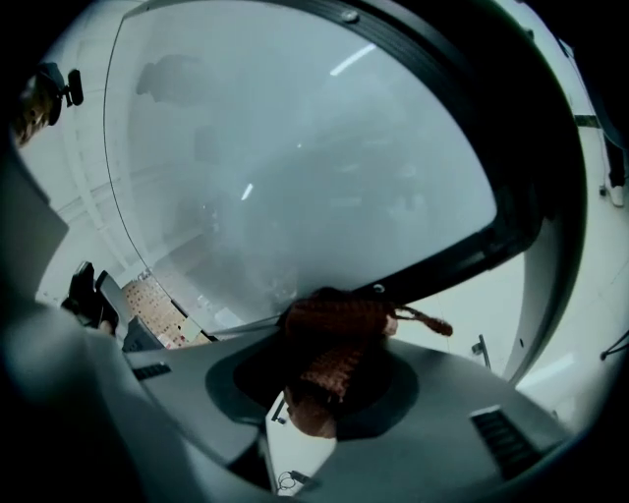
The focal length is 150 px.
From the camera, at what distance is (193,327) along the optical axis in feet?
2.08

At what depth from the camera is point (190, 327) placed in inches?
24.56
